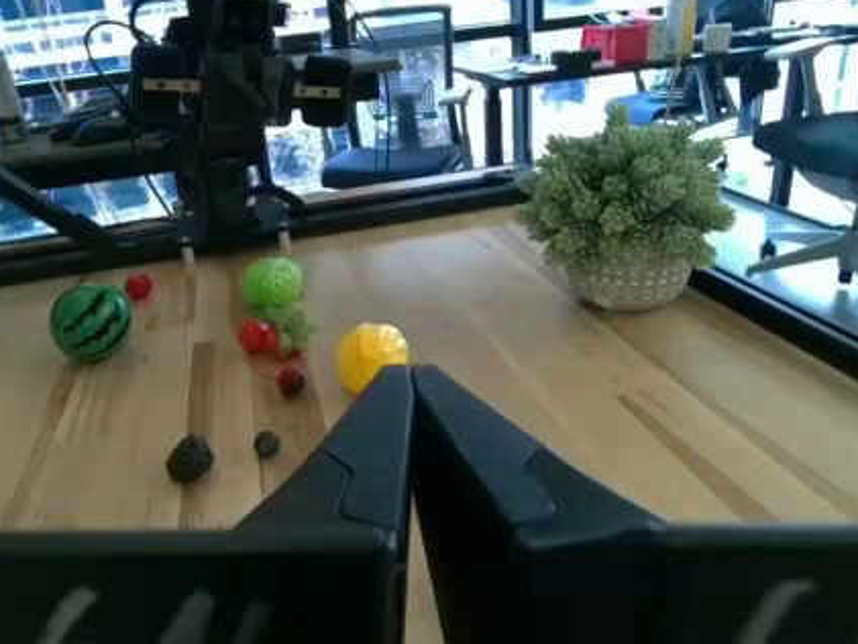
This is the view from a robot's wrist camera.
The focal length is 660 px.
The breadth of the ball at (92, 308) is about 2.3 inches.
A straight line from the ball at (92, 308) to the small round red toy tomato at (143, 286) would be 5.2 inches long.
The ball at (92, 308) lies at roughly 20.2 inches from the camera.
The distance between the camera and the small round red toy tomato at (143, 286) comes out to 25.3 inches.
